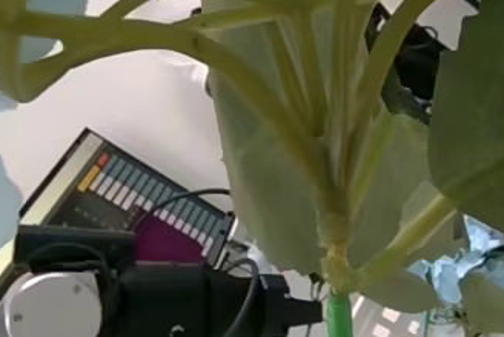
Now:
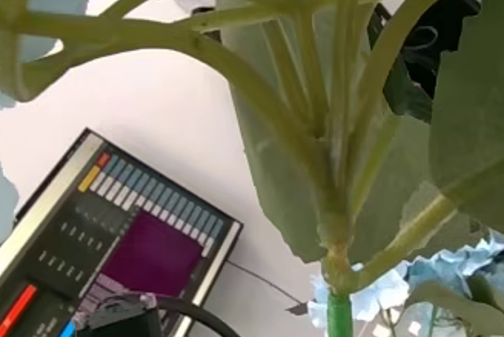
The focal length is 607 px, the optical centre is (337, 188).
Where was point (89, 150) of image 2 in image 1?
[89, 149]
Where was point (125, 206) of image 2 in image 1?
[124, 206]
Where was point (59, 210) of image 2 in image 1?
[58, 209]
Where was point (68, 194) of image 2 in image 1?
[67, 194]
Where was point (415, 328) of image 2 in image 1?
[414, 327]
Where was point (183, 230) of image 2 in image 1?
[183, 229]
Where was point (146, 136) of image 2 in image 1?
[146, 136]
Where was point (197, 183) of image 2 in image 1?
[197, 183]
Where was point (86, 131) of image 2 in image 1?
[86, 131]
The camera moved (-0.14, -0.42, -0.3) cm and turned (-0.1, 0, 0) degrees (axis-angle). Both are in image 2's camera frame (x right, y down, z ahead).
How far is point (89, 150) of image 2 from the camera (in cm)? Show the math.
Match in image 1: (89, 149)
Lens distortion: small
Without the rotation = (89, 149) rotated by (0.1, 0, 0) degrees = (89, 148)
Disparity in y = 148 - 150 = -2 px, too small to triangulate
Depth ≈ 195.7 cm
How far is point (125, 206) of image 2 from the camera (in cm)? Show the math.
Match in image 1: (124, 206)
Lens distortion: small
Without the rotation = (124, 206) rotated by (0.1, 0, 0) degrees = (124, 205)
Disparity in x = 124 - 125 = -1 px, too small to triangulate
Depth ≈ 194.8 cm
